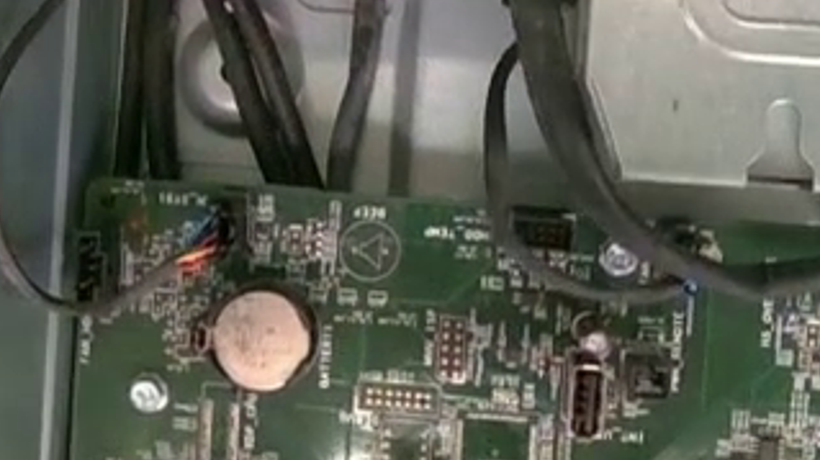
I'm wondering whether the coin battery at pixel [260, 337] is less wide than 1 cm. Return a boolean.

False

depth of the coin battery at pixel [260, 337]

Maybe 20.4 cm.

